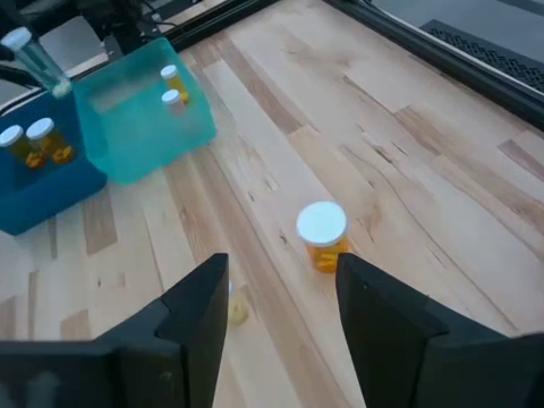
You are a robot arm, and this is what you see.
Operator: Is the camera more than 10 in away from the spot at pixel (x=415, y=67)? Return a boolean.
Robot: True
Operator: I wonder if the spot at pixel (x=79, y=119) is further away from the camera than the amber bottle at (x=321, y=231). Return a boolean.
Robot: True
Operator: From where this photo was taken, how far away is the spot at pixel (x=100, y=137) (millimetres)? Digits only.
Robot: 593
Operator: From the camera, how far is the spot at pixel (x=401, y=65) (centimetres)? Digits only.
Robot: 55.3
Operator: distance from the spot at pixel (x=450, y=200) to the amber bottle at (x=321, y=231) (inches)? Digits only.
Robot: 6.3
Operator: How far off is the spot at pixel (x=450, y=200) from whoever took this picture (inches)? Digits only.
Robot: 15.7
